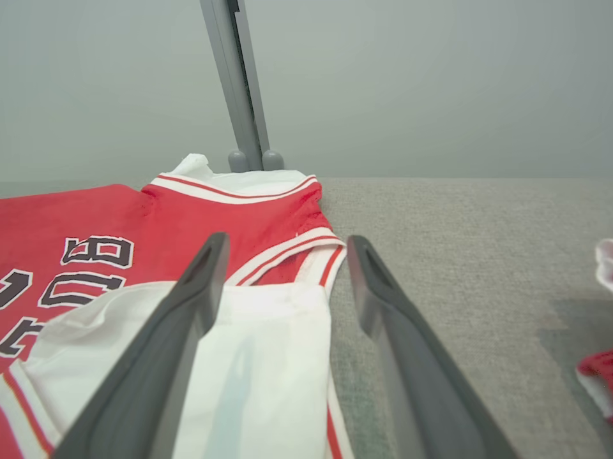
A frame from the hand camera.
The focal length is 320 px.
From where this photo was taken, how far away is point 179,143?
(A) 61.2 centimetres
(B) 92.4 centimetres
(C) 139.4 centimetres
(D) 40.6 centimetres
Answer: A
I need to know which is nearer the camera, point 347,398 or point 537,101.
(A) point 537,101
(B) point 347,398
Answer: B
Hey, which is nearer the camera, point 360,191 or the grey metal post at 240,96?
(A) point 360,191
(B) the grey metal post at 240,96
Answer: A
Please determine whether point 104,217 is closer to the camera than point 387,76.
(A) Yes
(B) No
Answer: A
How far away does point 471,114 sit from the point where this was shot?
(A) 30.4 centimetres
(B) 75.4 centimetres
(C) 47.9 centimetres
Answer: C
Roughly how far is point 179,143 from the grey metal post at 240,96 in the actual scene?
(A) 10.5 centimetres
(B) 6.6 centimetres
(C) 4.1 centimetres
(D) 16.8 centimetres
Answer: D
